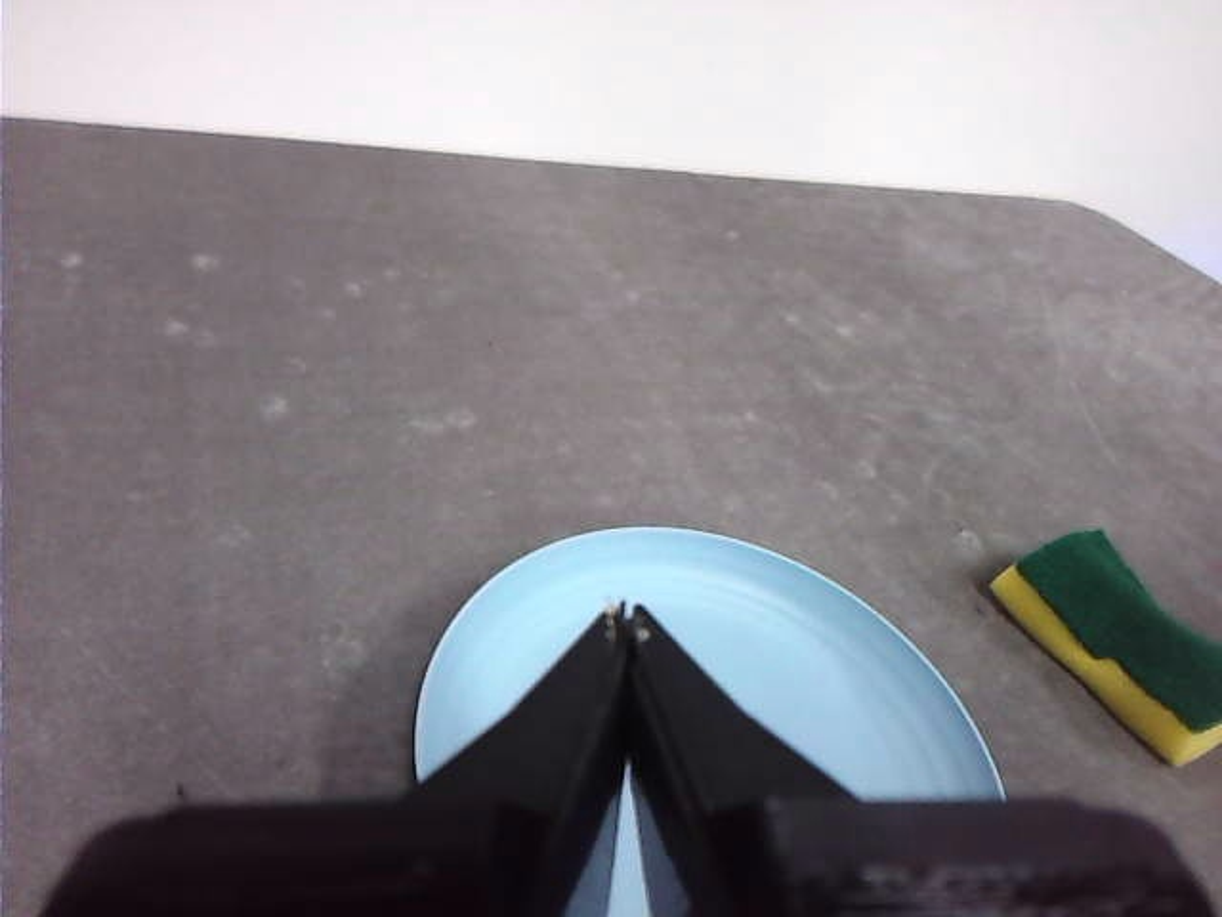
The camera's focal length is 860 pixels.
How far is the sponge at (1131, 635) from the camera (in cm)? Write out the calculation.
True size ≈ 4.6 cm
Edge pixels: (1087, 683), (1160, 605)
Apparent size = √((1160 − 1087)² + (683 − 605)²) = 107 px
Distance from the camera = focal length × true size ÷ apparent size = 860 × 4.6 ÷ 107 = 37.0 cm
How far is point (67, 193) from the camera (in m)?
0.515
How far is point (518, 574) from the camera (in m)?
0.329
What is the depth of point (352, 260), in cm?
53.4
